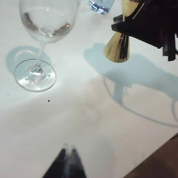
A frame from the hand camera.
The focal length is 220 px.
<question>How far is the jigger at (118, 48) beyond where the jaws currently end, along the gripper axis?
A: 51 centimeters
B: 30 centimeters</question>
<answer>B</answer>
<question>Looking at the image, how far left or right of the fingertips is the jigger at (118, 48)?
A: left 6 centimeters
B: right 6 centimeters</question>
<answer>B</answer>
